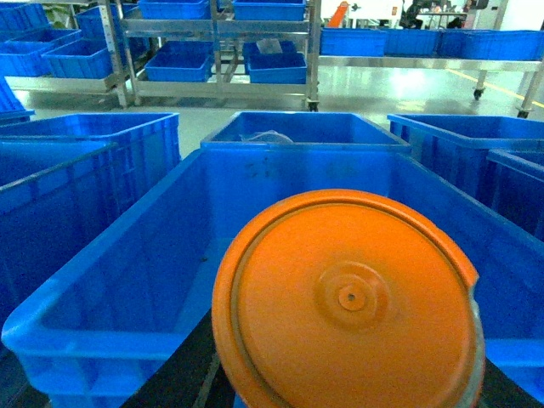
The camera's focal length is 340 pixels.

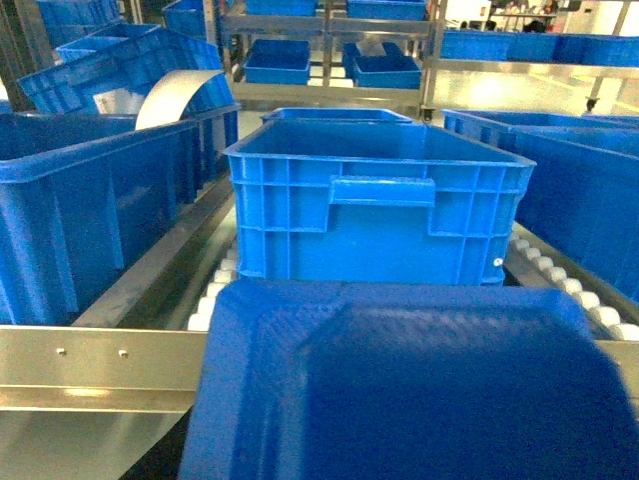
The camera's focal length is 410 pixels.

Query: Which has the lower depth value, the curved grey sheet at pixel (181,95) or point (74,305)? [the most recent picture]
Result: point (74,305)
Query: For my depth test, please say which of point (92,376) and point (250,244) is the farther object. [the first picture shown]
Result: point (92,376)
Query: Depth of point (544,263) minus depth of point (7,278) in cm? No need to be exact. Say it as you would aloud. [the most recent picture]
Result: twenty-five centimetres
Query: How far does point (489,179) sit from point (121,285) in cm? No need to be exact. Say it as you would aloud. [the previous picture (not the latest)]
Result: fifty-seven centimetres
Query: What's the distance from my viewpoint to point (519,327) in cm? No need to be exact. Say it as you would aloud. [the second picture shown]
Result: seven centimetres
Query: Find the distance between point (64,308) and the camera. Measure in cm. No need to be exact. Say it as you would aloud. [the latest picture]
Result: forty centimetres
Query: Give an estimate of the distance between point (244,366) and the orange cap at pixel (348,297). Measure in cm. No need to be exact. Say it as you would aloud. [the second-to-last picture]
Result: two centimetres
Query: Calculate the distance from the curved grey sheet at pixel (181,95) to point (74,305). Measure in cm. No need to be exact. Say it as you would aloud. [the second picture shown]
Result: forty-four centimetres
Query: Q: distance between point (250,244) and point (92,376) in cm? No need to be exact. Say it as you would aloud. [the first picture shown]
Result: fifteen centimetres
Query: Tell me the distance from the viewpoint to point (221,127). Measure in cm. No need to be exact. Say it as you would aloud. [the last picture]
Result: one hundred two centimetres
